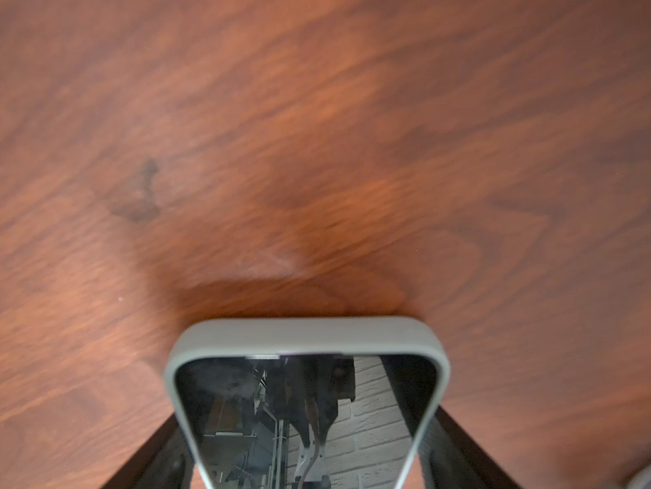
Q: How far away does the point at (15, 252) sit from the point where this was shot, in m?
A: ~0.057 m
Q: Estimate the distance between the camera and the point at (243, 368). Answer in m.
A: ~0.068 m
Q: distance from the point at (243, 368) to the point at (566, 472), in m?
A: ~0.162 m
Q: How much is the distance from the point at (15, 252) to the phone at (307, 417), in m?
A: ~0.082 m
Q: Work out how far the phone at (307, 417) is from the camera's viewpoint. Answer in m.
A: ~0.080 m
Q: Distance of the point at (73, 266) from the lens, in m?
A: ~0.060 m
